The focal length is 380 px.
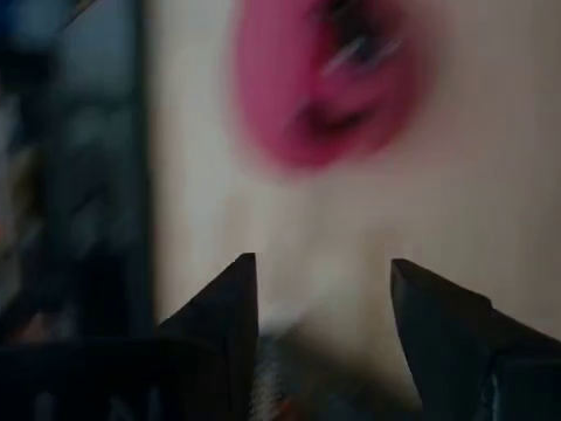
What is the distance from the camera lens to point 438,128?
0.174m

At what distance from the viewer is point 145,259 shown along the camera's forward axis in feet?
1.504

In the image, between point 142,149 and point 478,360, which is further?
point 142,149

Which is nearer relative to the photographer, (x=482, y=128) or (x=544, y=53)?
(x=544, y=53)

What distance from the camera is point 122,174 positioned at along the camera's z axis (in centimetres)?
47.3

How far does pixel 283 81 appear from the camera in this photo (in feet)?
0.787

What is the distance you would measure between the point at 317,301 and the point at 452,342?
18.7 centimetres

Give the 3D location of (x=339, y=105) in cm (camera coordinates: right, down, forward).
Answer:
(3.4, -6.0, 21.5)

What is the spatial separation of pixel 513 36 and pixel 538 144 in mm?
45

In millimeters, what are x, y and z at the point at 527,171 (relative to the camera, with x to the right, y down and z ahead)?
(101, -16, 145)

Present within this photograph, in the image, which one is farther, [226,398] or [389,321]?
[389,321]

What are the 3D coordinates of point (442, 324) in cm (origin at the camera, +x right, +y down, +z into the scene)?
(3.1, 2.2, 7.0)

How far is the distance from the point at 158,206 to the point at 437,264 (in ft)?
1.140

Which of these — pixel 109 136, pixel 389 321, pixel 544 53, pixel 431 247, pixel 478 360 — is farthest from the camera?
pixel 109 136

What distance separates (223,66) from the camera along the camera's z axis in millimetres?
318

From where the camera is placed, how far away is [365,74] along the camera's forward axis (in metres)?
0.190

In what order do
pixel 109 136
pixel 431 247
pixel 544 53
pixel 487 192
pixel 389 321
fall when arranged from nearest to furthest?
pixel 544 53
pixel 487 192
pixel 431 247
pixel 389 321
pixel 109 136

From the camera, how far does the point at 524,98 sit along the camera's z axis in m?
0.144

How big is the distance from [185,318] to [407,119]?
0.157 m

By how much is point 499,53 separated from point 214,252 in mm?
275

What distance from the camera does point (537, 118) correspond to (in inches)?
5.57

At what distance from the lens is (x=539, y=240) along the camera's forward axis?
0.144 m

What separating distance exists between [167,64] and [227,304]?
1.261ft
